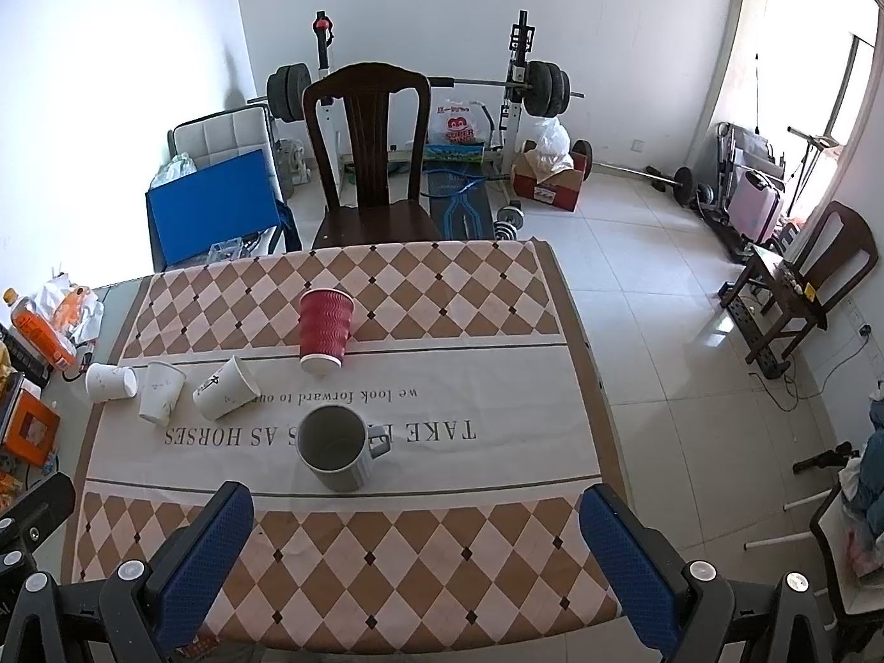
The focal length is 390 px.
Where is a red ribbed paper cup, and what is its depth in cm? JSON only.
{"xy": [327, 309], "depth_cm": 57.7}
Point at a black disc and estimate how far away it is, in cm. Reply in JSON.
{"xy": [682, 179], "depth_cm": 214.7}
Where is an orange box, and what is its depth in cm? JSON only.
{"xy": [562, 188], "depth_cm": 195.7}
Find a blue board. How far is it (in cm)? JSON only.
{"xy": [220, 202], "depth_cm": 116.3}
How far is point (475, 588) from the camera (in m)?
0.434
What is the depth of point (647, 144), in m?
2.124
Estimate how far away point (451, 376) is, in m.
0.600
